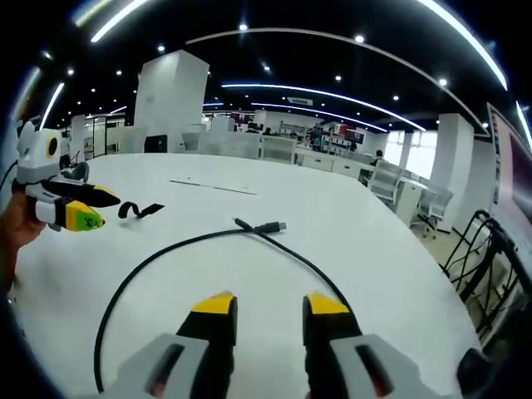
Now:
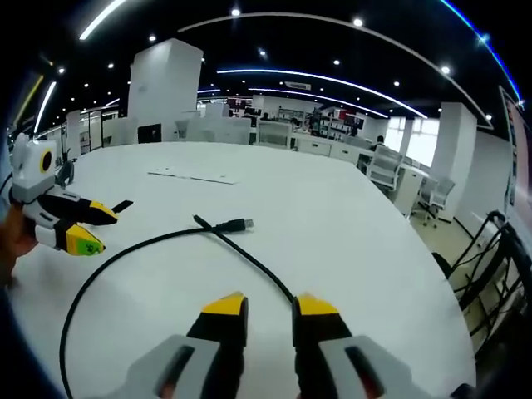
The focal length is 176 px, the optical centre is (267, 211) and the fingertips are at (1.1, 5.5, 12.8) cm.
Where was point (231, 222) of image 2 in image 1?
[268, 224]
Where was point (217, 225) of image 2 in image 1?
[256, 227]
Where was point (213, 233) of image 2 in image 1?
[254, 233]
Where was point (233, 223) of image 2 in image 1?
[269, 225]
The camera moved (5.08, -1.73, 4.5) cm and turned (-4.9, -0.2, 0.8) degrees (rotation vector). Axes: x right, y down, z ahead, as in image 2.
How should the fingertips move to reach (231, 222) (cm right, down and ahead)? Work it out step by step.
Match in image 1: (268, 224)
Lens distortion: small
Without the rotation = (268, 224) rotated by (4.9, 0.2, -0.8) degrees = (269, 209)
Shift in x = 269 - 231 = 38 px
Pixels from centre = 269 - 267 = 2 px
Depth = (focal length · move right - pixels from centre · move ahead) / shift = (176 · 5.08 - 2 · 4.5) / 38 = (894.08 - 9) / 38 = 885.08 / 38 = 23.3 cm
Right of the camera = (x - centre x) · depth / focal length = (231 - 267) · 23.3 / 176 = -4.8 cm
Down from the camera = (y - centre y) · depth / focal length = (222 - 211) · 23.3 / 176 = 1.5 cm
Offset = (right, down, depth) - fingertips = (-4.8, 1.5, 23.3) - (1.1, 5.5, 12.8) = (-5.9, -4.0, 10.5) cm
Between the fingers? no
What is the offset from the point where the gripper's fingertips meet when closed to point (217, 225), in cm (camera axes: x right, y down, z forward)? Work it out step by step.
Match in image 1: (256, 227)
Lens distortion: small
Without the rotation = (256, 227) rotated by (4.9, 0.2, -0.8) degrees = (257, 212)
Shift in x = 257 - 217 = 40 px
Pixels from centre = 257 - 267 = -10 px
Depth = (focal length · move right - pixels from centre · move ahead) / shift = (176 · 5.08 - (-10) · 4.5) / 40 = (894.08 - (-45)) / 40 = 939.08 / 40 = 23.5 cm
Right of the camera ≈ -6.9 cm
Down from the camera ≈ 1.9 cm
Offset = (right, down, depth) - fingertips = (-6.9, 1.9, 23.5) - (1.1, 5.5, 12.8) = (-8.0, -3.6, 10.7) cm
Between the fingers? no
